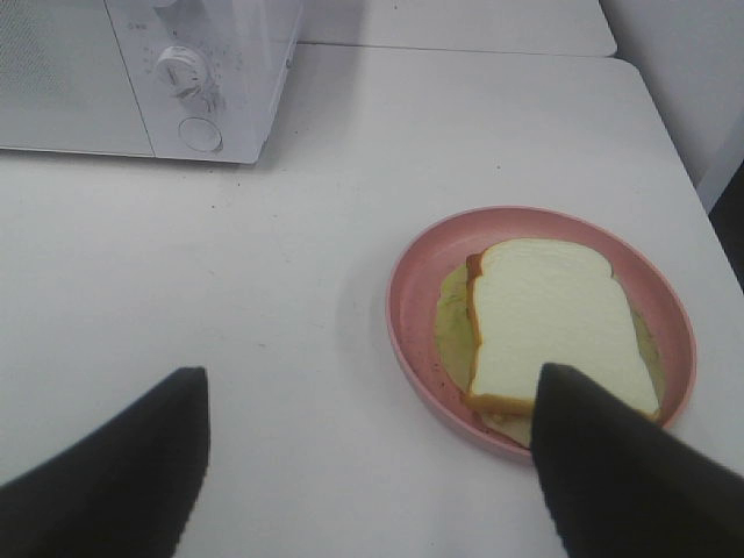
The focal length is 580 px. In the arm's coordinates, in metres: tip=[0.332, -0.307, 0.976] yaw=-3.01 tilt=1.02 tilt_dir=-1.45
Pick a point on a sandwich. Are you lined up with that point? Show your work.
Sandwich: pixel (546, 314)
Going straight down, the gripper lands: below the image
Offset right in the image ~ 0.124 m
Offset up in the image ~ 0.150 m
Image right, in the arm's axes = (cos(yaw), sin(yaw)) = (cos(-3.01), sin(-3.01)) = (-0.991, -0.131)
Image up, in the arm's axes = (-sin(yaw), cos(yaw)) = (0.131, -0.991)
Move = offset right * image right + offset up * image up = 0.124 * (-0.991, -0.131) + 0.150 * (0.131, -0.991) = (-0.103, -0.165) m
Target = tip + move = (0.332, -0.307) + (-0.103, -0.165) = (0.229, -0.472) m
Distance to move = sqrt((-0.103)**2 + (-0.165)**2) = 0.195 m
Lined up (within 0.02 m)? 0.195 >= 0.02, so no
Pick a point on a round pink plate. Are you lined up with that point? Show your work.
Round pink plate: pixel (534, 214)
Going straight down, the gripper lands: below the image
Offset right in the image ~ 0.144 m
Offset up in the image ~ 0.262 m
Image right, in the arm's axes = (cos(yaw), sin(yaw)) = (cos(-3.01), sin(-3.01)) = (-0.991, -0.131)
Image up, in the arm's axes = (-sin(yaw), cos(yaw)) = (0.131, -0.991)
Move = offset right * image right + offset up * image up = 0.144 * (-0.991, -0.131) + 0.262 * (0.131, -0.991) = (-0.108, -0.279) m
Target = tip + move = (0.332, -0.307) + (-0.108, -0.279) = (0.224, -0.586) m
Distance to move = sqrt((-0.108)**2 + (-0.279)**2) = 0.299 m
Lined up (within 0.02 m)? 0.299 >= 0.02, so no
